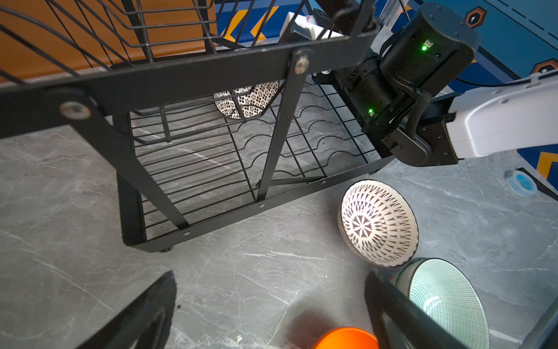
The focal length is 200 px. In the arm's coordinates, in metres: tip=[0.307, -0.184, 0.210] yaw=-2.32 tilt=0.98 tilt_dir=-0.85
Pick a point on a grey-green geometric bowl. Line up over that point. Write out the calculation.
Grey-green geometric bowl: at (449, 307)
Where the gripper would land: (248, 286)
Gap right in the image ≈ 0.269 m
Gap up in the image ≈ -0.025 m
Image right, in the arm's axes = (cos(yaw), sin(yaw)) = (cos(-2.32), sin(-2.32)) = (-0.681, -0.732)
Image up, in the arm's axes = (-sin(yaw), cos(yaw)) = (0.732, -0.681)
Move = gap right × image right + gap up × image up = 0.269 × (-0.681, -0.732) + (-0.025) × (0.732, -0.681) = (-0.201, -0.180) m
Target = tip + move = (0.307, -0.184) + (-0.201, -0.180) = (0.106, -0.364) m
Length of the move = √((-0.201)² + (-0.180)²) = 0.270 m
Lined up to begin with (within 0.02 m)? 0.270 ≥ 0.02, so no
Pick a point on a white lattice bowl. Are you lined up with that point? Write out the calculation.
White lattice bowl: at (377, 223)
Where the gripper would land: (248, 286)
Gap right in the image ≈ 0.204 m
Gap up in the image ≈ 0.082 m
Image right, in the arm's axes = (cos(yaw), sin(yaw)) = (cos(-2.32), sin(-2.32)) = (-0.681, -0.732)
Image up, in the arm's axes = (-sin(yaw), cos(yaw)) = (0.732, -0.681)
Move = gap right × image right + gap up × image up = 0.204 × (-0.681, -0.732) + 0.082 × (0.732, -0.681) = (-0.079, -0.205) m
Target = tip + move = (0.307, -0.184) + (-0.079, -0.205) = (0.228, -0.389) m
Length of the move = √((-0.079)² + (-0.205)²) = 0.220 m
Lined up (within 0.02 m)? 0.220 ≥ 0.02, so no
